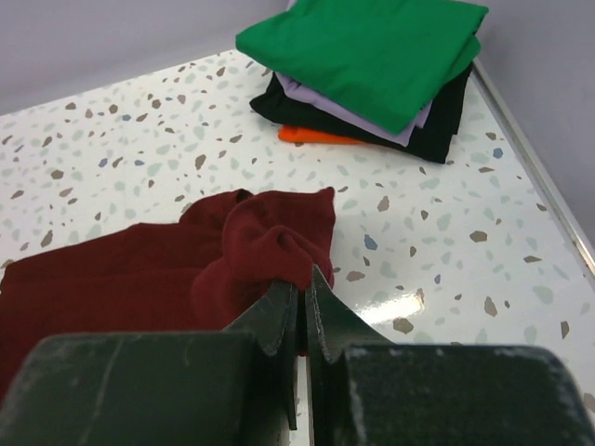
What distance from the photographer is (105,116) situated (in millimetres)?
559

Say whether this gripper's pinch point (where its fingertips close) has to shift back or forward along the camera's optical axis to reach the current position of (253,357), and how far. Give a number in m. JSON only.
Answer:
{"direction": "back", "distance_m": 0.110}

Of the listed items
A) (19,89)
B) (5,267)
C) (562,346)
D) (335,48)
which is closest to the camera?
(562,346)

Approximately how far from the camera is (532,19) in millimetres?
439

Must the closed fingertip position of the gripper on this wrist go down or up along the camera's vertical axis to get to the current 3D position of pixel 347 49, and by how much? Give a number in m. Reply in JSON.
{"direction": "up", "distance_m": 0.223}

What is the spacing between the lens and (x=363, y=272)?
0.416m

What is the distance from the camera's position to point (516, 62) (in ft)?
1.562

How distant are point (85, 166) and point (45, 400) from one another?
0.587m

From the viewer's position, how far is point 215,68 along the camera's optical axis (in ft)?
1.869

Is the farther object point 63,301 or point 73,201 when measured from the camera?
point 73,201

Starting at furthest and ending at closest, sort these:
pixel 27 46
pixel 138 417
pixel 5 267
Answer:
pixel 27 46, pixel 5 267, pixel 138 417

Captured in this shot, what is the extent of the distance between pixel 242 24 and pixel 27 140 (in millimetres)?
382

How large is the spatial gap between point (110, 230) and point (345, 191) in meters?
0.312

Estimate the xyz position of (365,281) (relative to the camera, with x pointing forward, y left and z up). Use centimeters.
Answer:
(41.2, -6.8, -5.9)

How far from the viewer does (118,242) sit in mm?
458

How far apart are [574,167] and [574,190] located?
0.025 meters

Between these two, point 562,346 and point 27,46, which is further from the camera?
point 27,46

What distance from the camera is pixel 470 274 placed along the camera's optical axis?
40.0 centimetres

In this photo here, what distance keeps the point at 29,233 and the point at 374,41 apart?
20.28 inches

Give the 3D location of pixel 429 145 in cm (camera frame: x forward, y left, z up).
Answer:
(43.5, -14.9, 9.9)

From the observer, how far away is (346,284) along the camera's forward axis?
1.356 ft

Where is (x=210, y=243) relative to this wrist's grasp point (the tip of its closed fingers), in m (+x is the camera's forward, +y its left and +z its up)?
(0.280, 0.109, 0.000)

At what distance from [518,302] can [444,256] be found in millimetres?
87

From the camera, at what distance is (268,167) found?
48.7cm

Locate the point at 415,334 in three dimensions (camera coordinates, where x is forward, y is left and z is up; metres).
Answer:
(0.383, -0.116, -0.112)

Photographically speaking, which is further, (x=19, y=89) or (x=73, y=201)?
(x=19, y=89)

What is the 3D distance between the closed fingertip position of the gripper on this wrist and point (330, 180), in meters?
0.329
